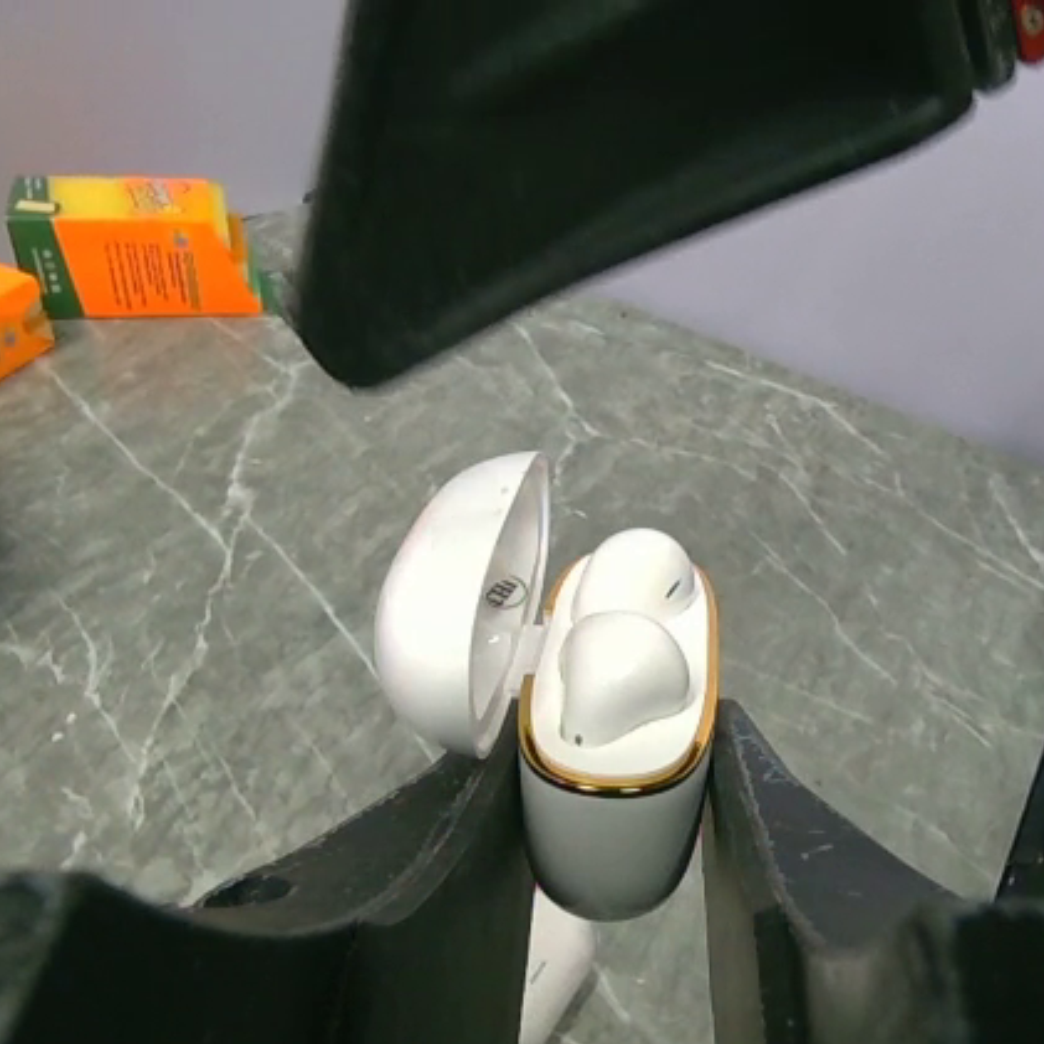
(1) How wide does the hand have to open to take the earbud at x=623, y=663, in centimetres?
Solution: Looks like 1.5 centimetres.
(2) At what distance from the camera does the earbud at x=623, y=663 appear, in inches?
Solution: 4.2 inches.
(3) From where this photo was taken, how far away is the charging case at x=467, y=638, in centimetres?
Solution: The charging case at x=467, y=638 sits about 10.2 centimetres away.
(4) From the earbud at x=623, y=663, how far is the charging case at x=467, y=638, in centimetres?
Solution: It comes to 1.7 centimetres.
